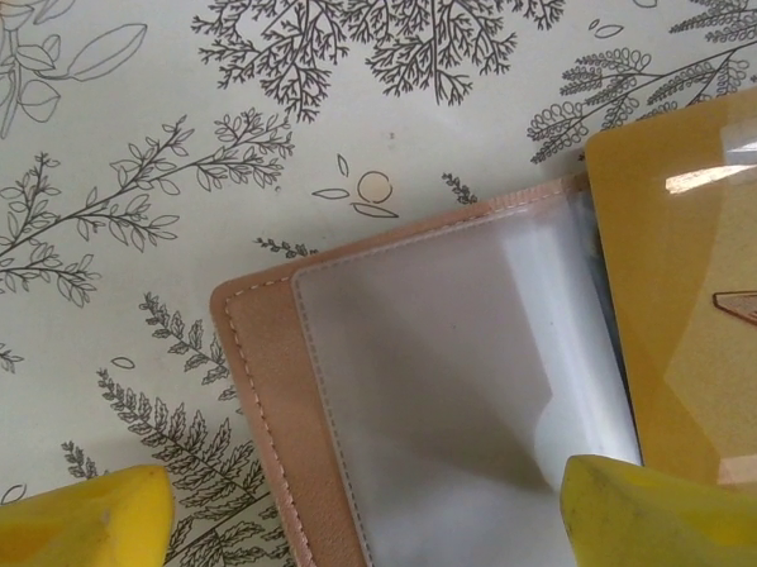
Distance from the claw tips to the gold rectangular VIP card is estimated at 8.2cm.
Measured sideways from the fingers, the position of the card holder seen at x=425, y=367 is 1.3cm right.
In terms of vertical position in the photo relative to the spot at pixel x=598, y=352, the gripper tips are further down.
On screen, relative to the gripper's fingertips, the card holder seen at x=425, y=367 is higher.
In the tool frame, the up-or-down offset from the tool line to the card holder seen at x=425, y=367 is 1.5cm up.
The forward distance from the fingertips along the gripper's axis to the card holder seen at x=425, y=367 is 1.8cm.
